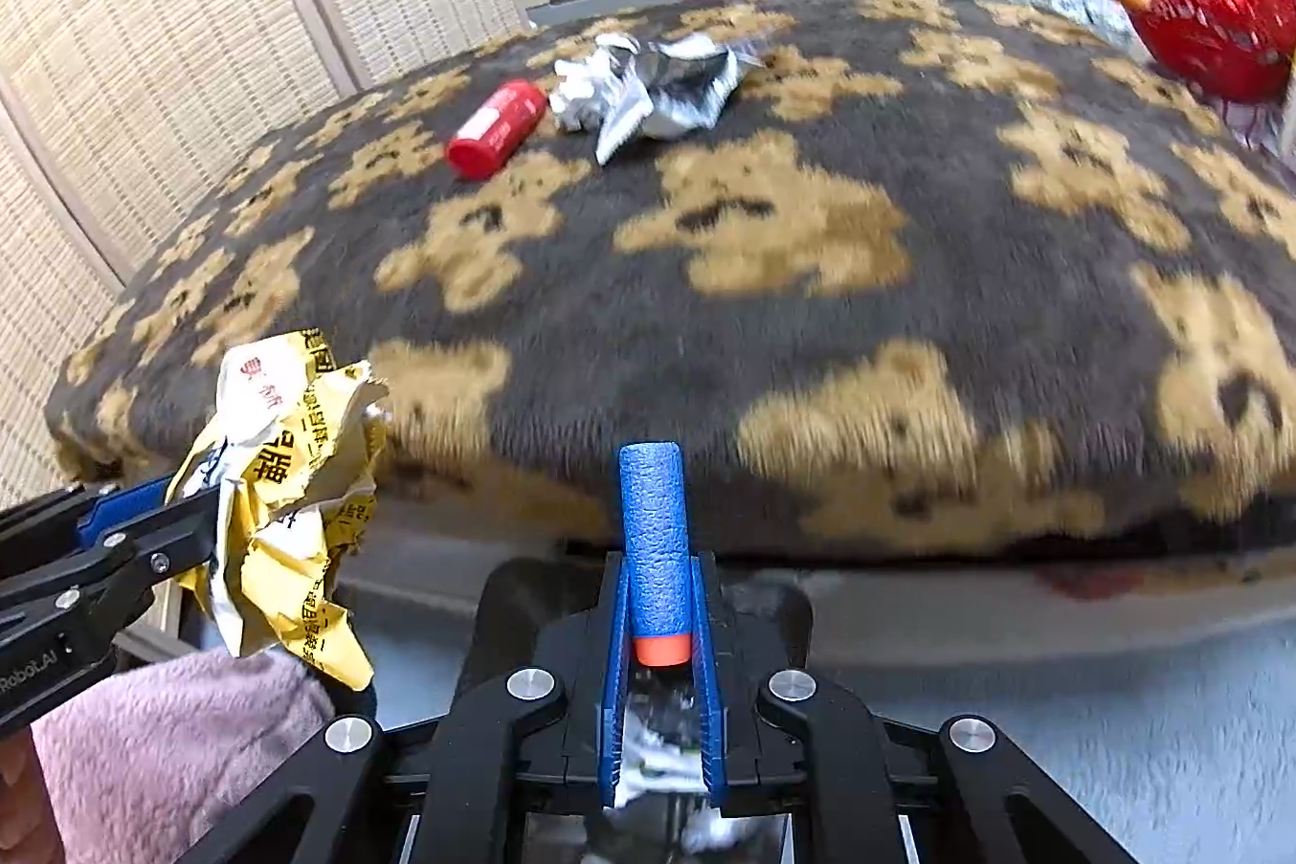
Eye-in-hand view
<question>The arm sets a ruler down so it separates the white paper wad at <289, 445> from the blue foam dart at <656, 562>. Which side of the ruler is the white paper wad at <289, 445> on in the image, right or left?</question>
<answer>Left</answer>
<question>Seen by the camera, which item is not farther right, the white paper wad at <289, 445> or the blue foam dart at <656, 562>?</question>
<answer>The white paper wad</answer>
